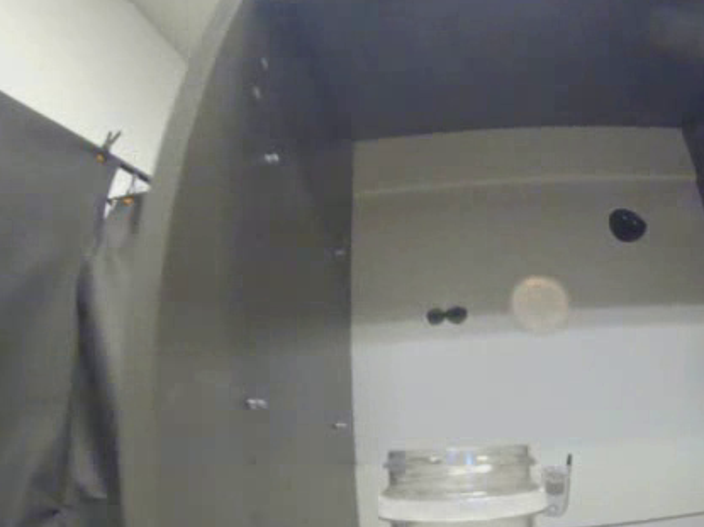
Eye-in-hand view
At what distance from the camera does the point at [204, 168] appear? Report lengths in centimeters. Just the number.
26.5
I want to know how far the point at [577, 248] is from the camera. Report lengths in centimeters. Just the number.
50.8
What's the depth to the point at [492, 294]? Report lengths in centimeters. Just the number.
50.6
